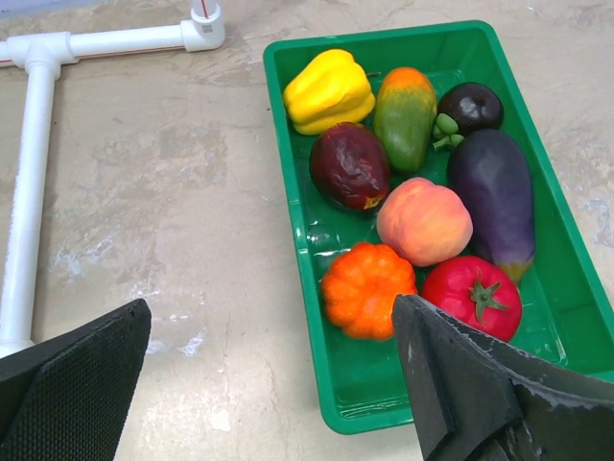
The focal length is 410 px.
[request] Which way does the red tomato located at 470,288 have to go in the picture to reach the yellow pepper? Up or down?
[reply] up
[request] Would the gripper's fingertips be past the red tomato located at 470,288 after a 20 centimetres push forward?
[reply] Yes.
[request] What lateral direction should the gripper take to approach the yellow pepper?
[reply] right
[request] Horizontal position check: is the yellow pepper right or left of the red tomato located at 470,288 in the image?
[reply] left
